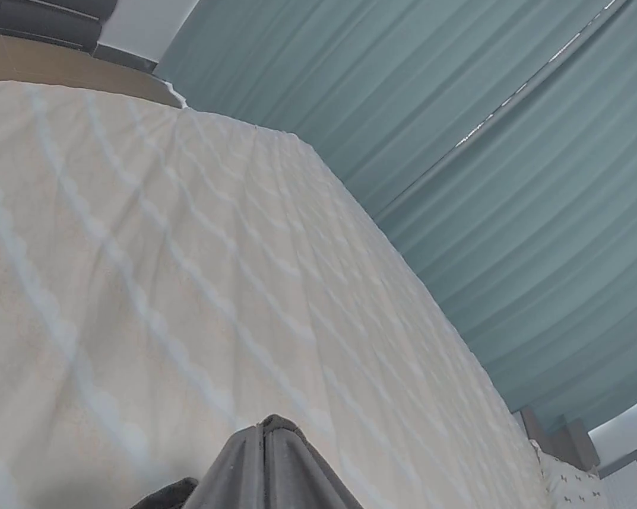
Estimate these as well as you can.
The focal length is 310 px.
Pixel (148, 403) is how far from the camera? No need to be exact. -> 0.17 meters.
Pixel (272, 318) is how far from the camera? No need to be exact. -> 0.34 meters.
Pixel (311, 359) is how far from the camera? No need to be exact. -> 0.33 meters.
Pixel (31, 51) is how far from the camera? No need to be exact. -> 0.96 meters.
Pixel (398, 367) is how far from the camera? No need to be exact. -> 0.51 meters.
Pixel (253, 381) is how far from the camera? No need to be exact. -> 0.25 meters.
